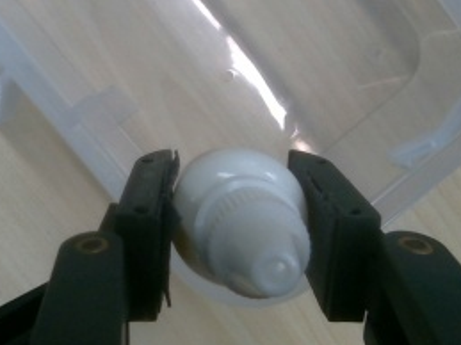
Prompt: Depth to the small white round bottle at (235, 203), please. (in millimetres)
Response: 76 millimetres

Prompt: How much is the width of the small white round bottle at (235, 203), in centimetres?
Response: 2.6 centimetres

